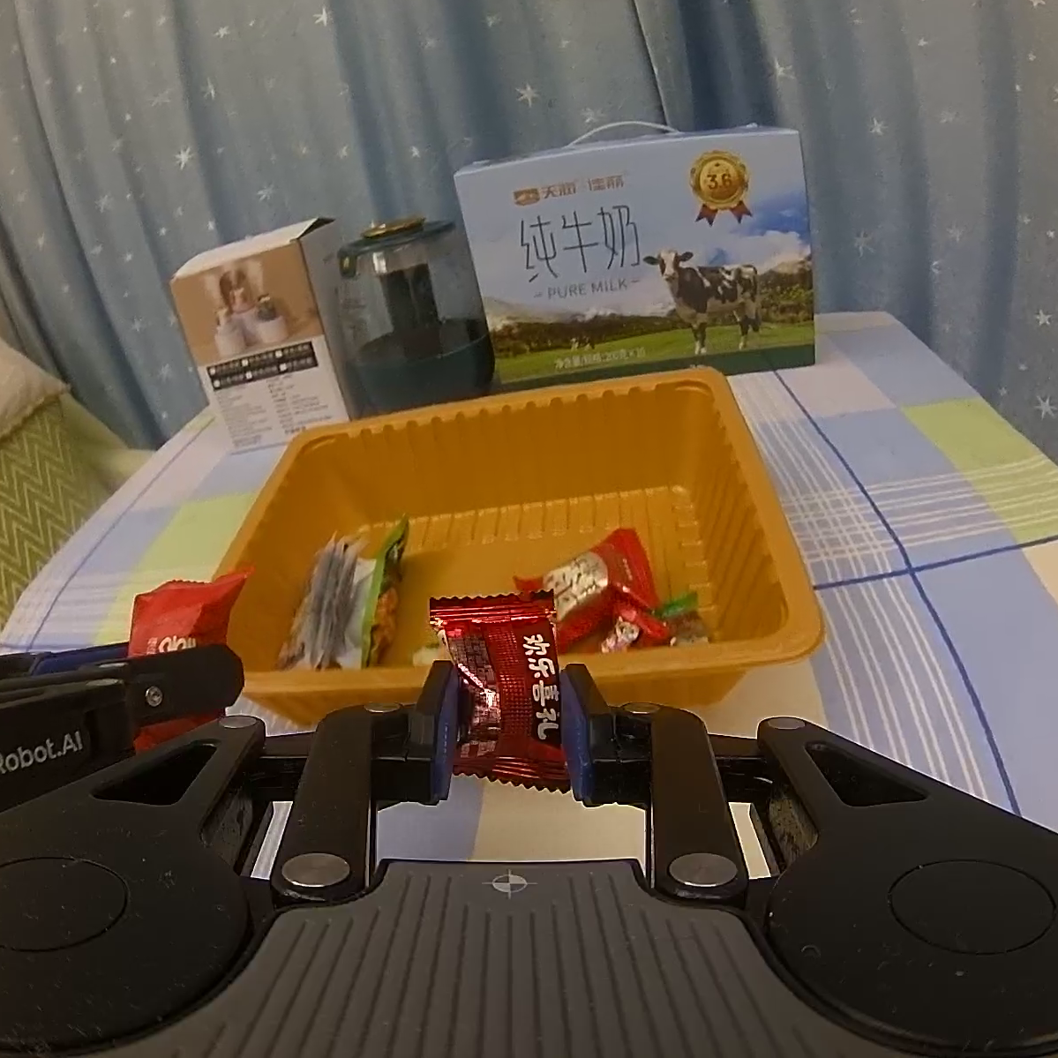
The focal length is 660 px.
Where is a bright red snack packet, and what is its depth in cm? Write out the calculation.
Pixel: (498, 637)
Endpoints: (490, 596), (505, 781)
Apparent span = sqrt((505 - 490)^2 + (781 - 596)^2) = 186 px
Actual span: about 4.4 cm
Depth = focal length * actual span / apparent span = 660 * 4.4 / 186 = 15.6 cm
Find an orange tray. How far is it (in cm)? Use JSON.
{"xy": [502, 486], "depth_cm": 41.4}
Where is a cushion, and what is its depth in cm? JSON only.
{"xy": [7, 513], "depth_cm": 95.3}
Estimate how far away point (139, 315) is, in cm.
110.6
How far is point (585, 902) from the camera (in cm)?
5.3
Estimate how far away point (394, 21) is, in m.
0.63
